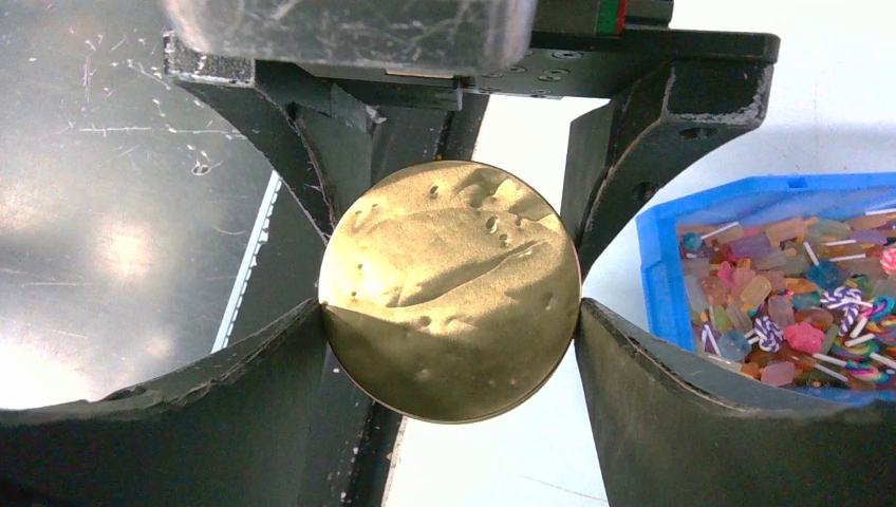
**Question:** If the left half of the photo were blacked out, could you still see the part of the blue crate at pixel (760,200)?
**Answer:** yes

**Question:** If this photo were printed mirror-reversed across a two-page spread, which page would the blue crate at pixel (760,200) be on, left or right?
**Answer:** left

